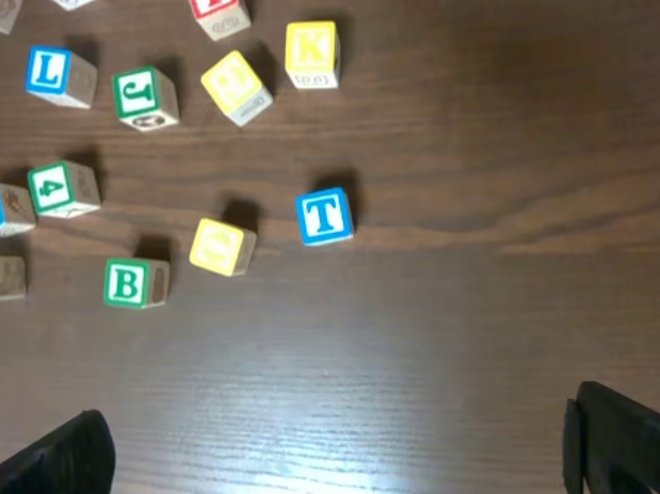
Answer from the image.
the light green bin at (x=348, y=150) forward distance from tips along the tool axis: not in view
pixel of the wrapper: not in view
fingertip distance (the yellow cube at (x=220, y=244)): 219 mm
